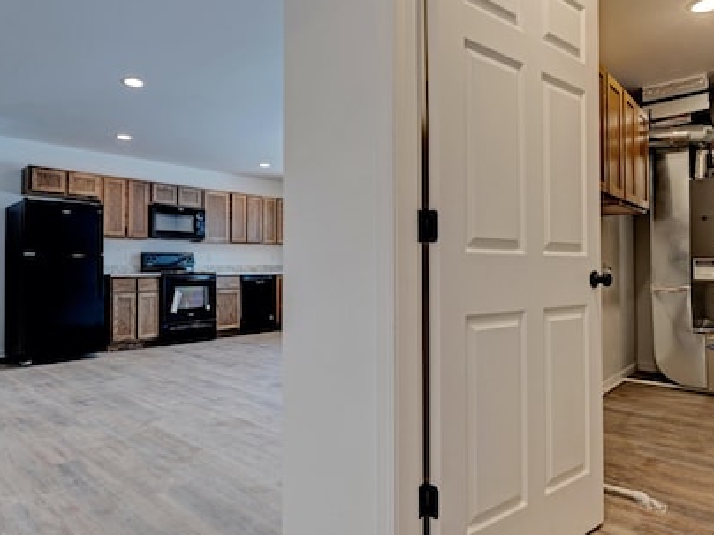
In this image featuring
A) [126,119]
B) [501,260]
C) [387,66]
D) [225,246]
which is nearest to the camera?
[387,66]

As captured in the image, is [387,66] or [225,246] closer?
[387,66]

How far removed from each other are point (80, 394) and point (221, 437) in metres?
1.59

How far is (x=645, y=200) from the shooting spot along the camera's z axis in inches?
143

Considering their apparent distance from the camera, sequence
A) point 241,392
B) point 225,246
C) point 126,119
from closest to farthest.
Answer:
point 241,392 < point 126,119 < point 225,246

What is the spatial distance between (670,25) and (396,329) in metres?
2.92

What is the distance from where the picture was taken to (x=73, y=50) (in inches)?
125

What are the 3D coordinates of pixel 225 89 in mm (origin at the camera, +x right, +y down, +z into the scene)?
(-1072, -1441, 3973)

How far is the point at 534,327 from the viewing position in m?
1.62

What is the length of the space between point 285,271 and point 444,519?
2.68ft

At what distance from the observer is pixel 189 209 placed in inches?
264

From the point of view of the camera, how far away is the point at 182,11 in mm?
2747

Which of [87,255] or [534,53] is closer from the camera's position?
[534,53]

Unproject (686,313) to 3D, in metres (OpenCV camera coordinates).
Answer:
(2.60, 0.36, 4.13)

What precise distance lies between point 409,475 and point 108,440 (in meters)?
2.15

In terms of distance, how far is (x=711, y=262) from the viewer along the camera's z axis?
159 inches

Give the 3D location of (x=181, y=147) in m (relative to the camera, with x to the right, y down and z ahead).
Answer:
(-2.09, -1.42, 5.81)

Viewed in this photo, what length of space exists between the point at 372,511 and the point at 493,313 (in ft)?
2.08

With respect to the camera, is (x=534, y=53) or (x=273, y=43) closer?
(x=534, y=53)

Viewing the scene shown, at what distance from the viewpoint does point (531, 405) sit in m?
1.61

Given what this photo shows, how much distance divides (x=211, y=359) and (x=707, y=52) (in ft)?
16.0

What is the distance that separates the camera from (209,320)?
21.5 feet

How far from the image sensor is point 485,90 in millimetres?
1459
